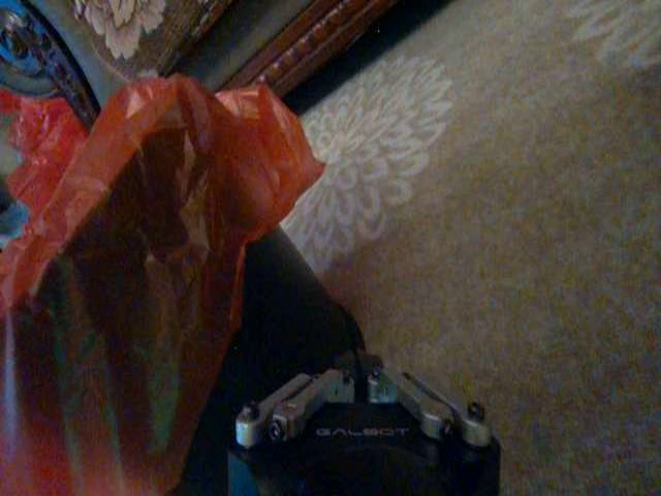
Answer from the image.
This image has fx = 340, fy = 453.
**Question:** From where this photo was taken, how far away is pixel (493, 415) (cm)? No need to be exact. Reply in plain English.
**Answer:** Seen from the camera, pixel (493, 415) lies at a depth of 27 cm.

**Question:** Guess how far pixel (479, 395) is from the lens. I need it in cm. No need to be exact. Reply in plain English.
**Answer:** Pixel (479, 395) is at a depth of 28 cm.

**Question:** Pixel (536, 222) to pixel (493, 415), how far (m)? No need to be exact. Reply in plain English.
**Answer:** The direct distance between pixel (536, 222) and pixel (493, 415) works out to 0.15 m.

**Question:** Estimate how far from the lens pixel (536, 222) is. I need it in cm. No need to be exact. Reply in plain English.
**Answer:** Pixel (536, 222) sits 33 cm from the camera.

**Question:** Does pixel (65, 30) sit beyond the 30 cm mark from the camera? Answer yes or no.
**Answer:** yes

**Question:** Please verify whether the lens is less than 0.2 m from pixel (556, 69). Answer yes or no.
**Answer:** no

